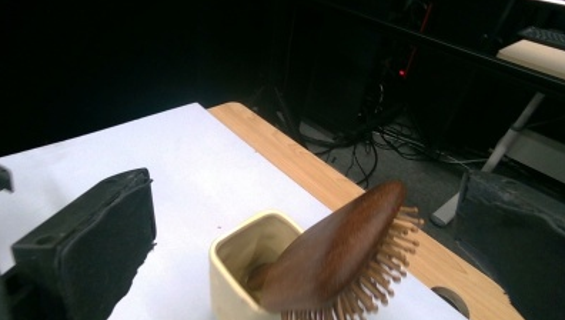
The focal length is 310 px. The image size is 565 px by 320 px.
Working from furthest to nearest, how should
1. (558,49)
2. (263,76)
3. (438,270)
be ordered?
1. (263,76)
2. (558,49)
3. (438,270)

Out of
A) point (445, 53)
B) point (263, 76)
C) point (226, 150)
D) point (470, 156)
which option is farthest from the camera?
point (470, 156)

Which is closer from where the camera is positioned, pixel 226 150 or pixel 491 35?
pixel 226 150

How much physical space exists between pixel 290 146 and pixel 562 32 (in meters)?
1.24

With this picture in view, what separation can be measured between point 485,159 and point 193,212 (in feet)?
6.11

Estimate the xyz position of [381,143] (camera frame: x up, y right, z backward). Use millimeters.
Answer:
(98, 591, -1863)

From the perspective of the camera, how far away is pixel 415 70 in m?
1.79

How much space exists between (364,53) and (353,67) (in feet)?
0.29

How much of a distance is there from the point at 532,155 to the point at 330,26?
104.8 centimetres

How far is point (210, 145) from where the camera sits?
54.1 centimetres

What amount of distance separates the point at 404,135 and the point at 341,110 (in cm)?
50.4

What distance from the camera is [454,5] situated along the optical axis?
58.30 inches

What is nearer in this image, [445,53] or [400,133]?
[445,53]

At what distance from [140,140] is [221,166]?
0.506ft

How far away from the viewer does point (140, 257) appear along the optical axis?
80mm

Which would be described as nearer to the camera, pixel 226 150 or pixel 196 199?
pixel 196 199

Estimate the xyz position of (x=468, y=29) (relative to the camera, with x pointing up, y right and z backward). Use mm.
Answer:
(580, 826, -1383)

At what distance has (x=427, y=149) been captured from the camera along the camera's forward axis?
1696 mm

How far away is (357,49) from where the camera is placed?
1460 millimetres

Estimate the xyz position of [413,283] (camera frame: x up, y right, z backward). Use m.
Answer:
(-0.149, 0.158, -0.376)

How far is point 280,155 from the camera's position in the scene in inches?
22.46

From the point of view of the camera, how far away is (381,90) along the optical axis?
183.0 centimetres

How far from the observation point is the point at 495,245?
7.7cm
